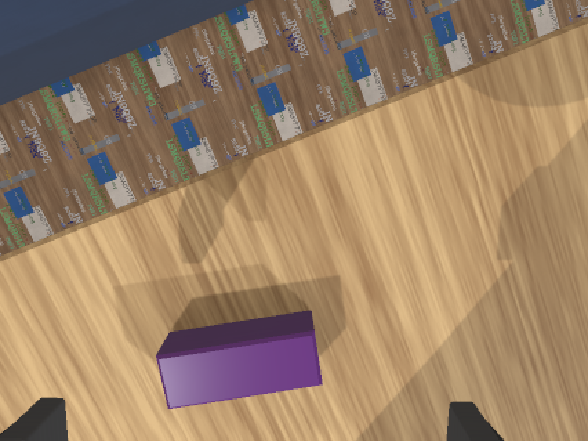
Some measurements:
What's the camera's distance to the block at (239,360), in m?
0.18 metres
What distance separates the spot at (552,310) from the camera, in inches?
8 inches
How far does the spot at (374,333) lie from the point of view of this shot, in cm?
20 centimetres
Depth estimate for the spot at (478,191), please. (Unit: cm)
19 centimetres
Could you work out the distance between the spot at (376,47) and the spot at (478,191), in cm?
71 centimetres
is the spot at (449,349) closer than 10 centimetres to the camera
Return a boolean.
False
